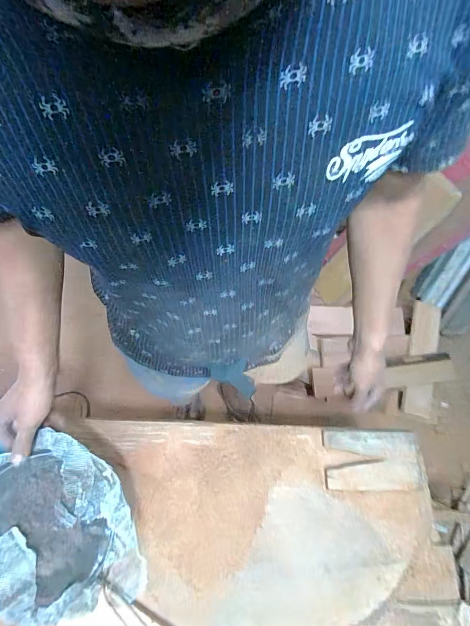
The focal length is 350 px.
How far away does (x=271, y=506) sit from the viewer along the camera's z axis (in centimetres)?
72.1

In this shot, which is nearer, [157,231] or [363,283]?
[157,231]

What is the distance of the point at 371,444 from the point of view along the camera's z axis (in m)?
0.761

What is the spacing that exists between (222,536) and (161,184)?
679mm

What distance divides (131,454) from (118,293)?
53.0 centimetres

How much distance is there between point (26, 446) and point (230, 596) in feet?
1.562

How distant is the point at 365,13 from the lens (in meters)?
0.176

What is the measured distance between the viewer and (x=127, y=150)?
0.660 feet

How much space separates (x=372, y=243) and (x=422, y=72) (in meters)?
0.281

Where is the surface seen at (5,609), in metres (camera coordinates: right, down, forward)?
(-0.314, 0.406, 0.477)

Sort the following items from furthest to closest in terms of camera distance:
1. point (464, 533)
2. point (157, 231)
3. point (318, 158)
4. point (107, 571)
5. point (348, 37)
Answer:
point (464, 533) > point (107, 571) > point (157, 231) > point (318, 158) > point (348, 37)

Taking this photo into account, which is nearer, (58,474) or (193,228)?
(193,228)

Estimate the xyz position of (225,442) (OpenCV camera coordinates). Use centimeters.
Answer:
(-2.1, 28.2, 75.7)

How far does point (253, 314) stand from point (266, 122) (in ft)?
0.682

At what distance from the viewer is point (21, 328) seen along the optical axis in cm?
47.0

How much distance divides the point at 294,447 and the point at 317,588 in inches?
10.06

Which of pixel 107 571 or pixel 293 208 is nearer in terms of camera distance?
pixel 293 208

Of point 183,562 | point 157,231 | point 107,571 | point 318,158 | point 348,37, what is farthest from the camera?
point 183,562

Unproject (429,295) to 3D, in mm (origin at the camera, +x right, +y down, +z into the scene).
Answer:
(797, -71, 1428)

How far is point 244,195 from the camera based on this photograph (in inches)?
9.29

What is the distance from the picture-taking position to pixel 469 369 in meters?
1.480

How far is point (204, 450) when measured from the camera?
750 mm

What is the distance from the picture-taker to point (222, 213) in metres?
0.248
